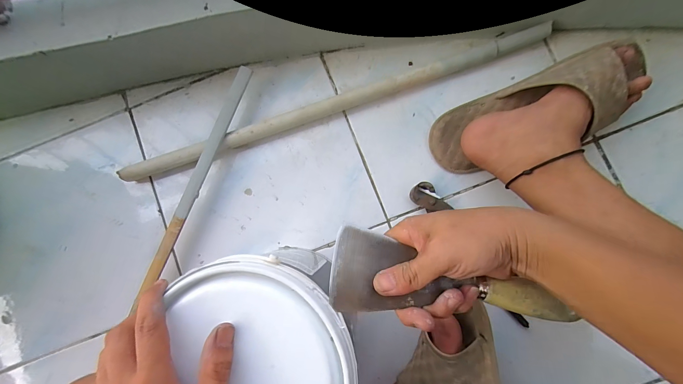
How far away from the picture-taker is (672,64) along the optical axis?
0.412 metres

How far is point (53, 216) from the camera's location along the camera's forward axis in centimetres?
44.3

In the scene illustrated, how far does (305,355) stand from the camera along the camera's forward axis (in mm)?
220

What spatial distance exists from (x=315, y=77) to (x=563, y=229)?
366mm

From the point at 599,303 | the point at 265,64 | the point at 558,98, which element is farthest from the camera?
the point at 265,64

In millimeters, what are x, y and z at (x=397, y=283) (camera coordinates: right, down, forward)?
(42, 68, 224)

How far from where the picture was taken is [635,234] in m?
0.263

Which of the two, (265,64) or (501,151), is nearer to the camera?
(501,151)

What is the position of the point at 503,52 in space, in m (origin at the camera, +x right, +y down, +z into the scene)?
(0.226, -0.195, 0.417)

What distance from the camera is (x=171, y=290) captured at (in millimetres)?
233

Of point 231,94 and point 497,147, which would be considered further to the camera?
point 231,94

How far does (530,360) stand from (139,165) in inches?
22.84

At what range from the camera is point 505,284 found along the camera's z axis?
0.769ft

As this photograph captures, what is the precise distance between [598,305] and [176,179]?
1.655ft

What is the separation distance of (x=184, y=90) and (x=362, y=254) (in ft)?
1.288

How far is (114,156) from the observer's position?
0.452m

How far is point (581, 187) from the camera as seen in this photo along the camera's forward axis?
0.300 m

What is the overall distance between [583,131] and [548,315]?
21.7 centimetres

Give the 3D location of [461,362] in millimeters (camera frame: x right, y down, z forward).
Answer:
(118, 169, 294)

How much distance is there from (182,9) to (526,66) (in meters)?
0.460

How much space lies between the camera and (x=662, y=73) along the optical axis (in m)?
0.414

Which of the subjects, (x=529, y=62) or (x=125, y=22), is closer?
(x=125, y=22)

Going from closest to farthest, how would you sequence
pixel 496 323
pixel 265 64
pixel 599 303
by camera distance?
pixel 599 303
pixel 496 323
pixel 265 64
